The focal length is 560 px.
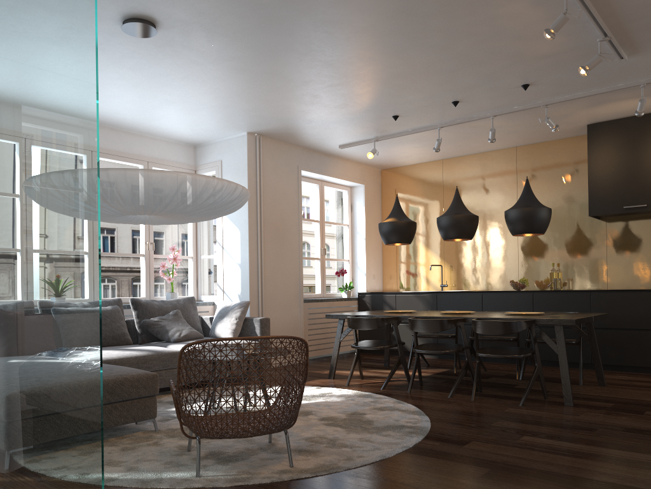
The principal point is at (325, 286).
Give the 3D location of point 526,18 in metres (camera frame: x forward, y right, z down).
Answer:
(3.88, 1.38, -1.85)

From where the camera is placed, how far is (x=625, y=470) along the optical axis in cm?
286

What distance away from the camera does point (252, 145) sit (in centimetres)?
664

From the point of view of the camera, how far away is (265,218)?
6.78 metres

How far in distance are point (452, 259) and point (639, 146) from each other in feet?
8.97

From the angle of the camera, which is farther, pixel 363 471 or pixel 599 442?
pixel 599 442

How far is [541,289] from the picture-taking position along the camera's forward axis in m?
7.26

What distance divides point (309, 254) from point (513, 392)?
48135 millimetres

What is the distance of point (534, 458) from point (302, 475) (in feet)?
4.23

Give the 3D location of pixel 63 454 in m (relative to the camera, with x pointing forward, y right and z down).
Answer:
(2.24, -1.04, 0.67)

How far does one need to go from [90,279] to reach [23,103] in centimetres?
94

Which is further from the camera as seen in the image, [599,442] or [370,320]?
[370,320]

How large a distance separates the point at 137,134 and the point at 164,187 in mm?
3638

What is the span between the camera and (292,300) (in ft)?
23.4

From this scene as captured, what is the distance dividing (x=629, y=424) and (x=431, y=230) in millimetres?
4799

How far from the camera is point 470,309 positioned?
23.4 ft

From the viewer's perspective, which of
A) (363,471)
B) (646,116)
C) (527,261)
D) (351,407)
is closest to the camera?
(363,471)

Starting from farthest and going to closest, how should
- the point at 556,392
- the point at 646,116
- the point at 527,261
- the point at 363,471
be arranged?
the point at 527,261, the point at 646,116, the point at 556,392, the point at 363,471

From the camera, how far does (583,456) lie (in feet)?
10.2

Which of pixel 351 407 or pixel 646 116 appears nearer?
pixel 351 407

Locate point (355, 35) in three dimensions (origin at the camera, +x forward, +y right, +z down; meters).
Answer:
(4.11, 0.22, -1.83)

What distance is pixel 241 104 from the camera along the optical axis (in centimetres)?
557

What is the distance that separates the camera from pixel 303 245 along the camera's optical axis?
5260 cm
